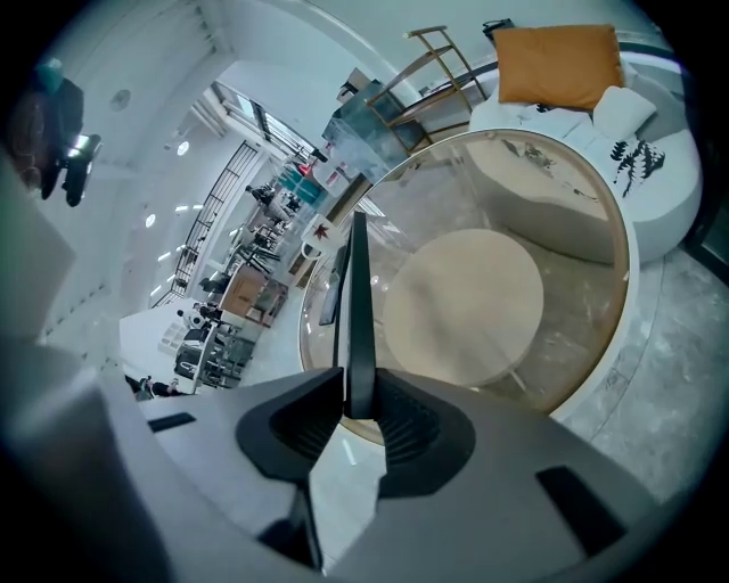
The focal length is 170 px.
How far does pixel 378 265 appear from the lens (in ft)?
1.964

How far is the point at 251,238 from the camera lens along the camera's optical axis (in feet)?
7.625

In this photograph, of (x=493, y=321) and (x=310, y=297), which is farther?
(x=310, y=297)

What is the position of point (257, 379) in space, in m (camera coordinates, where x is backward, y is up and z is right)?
(-1.854, -1.215, -1.349)

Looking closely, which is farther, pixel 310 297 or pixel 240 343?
pixel 240 343

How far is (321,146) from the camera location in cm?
201.0

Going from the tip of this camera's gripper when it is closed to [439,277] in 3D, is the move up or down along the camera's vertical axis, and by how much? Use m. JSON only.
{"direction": "up", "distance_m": 0.077}

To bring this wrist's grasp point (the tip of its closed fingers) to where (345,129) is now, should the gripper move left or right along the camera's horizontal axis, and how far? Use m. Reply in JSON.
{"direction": "left", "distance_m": 0.125}

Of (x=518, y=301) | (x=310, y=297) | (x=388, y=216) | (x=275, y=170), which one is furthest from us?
(x=275, y=170)

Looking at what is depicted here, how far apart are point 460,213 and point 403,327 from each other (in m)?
0.383

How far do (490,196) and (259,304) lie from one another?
2.831m

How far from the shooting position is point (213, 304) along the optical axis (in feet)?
16.549

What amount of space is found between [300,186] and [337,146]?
2.163m

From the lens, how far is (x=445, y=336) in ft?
1.297

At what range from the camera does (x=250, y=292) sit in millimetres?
1996

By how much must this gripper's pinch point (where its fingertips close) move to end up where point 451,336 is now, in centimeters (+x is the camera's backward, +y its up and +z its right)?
(-27.8, -7.2, 22.3)

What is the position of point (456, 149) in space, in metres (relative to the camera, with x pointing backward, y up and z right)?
(-0.323, 0.328, 0.225)

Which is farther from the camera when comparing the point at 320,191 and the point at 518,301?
the point at 320,191

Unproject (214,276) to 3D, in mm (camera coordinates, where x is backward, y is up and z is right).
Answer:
(-6334, 411, -6649)

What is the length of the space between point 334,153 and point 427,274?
7.072ft

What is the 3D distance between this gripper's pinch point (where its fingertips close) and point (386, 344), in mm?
433

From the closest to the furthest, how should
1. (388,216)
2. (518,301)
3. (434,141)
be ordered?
(518,301) → (388,216) → (434,141)

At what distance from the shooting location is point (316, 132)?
2268mm

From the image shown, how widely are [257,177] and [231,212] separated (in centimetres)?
183.5

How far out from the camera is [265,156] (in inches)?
211.32

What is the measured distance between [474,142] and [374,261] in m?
0.442

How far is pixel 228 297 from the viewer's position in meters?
1.889
